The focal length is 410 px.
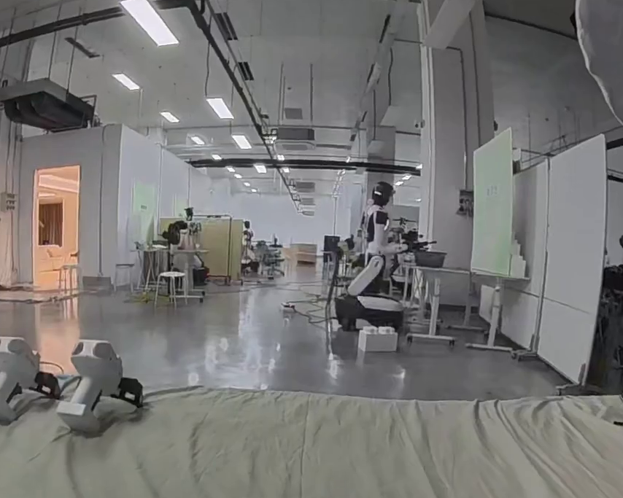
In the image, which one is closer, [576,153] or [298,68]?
[576,153]

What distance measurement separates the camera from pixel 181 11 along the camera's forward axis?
468.8 centimetres

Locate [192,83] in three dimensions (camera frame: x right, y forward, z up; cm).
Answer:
(-205.3, 705.5, 309.2)

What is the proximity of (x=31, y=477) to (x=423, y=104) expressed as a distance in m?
6.85

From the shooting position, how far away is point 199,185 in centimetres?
748.5

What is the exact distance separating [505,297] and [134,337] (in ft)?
12.53

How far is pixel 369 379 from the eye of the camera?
273.0 centimetres

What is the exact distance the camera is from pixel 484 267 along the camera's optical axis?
4109 mm

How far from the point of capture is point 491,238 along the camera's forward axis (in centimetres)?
405.8

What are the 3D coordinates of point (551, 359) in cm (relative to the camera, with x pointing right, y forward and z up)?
(198.0, 295.7, -79.4)

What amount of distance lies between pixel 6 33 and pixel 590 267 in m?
7.65

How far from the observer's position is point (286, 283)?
22.170 ft

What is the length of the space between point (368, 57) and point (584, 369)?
6.13 meters

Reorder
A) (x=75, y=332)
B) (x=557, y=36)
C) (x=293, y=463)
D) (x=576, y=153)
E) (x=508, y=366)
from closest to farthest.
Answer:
(x=293, y=463) → (x=576, y=153) → (x=508, y=366) → (x=75, y=332) → (x=557, y=36)

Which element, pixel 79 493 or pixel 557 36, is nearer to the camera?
pixel 79 493

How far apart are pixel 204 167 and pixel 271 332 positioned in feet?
14.68

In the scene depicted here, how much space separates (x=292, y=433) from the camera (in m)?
0.75

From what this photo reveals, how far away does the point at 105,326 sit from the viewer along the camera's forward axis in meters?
3.98

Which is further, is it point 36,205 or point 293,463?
point 36,205

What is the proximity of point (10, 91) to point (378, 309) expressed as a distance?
6191 millimetres

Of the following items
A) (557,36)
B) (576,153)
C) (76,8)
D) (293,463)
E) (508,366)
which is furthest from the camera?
(557,36)

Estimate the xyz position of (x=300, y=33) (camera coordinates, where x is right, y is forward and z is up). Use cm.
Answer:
(-7.6, 659.2, 370.0)

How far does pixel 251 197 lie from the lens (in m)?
7.47
